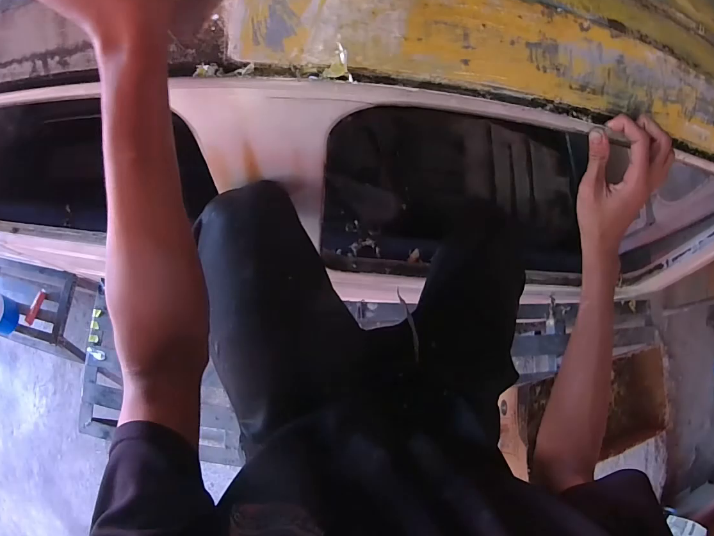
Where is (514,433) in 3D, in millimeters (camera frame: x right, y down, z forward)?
(343, 349, 741)

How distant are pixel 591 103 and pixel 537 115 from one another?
6.5cm

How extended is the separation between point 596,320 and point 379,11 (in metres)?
0.352

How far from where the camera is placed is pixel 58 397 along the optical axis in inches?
69.36

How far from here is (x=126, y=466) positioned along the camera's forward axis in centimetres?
20.9

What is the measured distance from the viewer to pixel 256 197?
420 millimetres

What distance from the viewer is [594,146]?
1.027 feet

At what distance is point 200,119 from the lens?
0.337 metres

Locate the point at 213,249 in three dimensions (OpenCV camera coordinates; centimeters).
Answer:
(-15.3, -1.8, 40.5)

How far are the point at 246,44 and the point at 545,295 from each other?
93.8cm

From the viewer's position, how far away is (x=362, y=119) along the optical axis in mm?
958

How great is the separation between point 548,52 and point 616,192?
0.467 feet

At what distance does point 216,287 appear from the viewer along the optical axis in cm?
40.8

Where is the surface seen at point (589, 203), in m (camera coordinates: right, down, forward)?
(0.227, -0.055, 0.330)

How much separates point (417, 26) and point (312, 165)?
197 mm

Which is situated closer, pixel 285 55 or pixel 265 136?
pixel 285 55

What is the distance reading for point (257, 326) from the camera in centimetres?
40.4

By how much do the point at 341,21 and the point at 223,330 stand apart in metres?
0.326

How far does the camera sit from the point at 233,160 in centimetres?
41.0
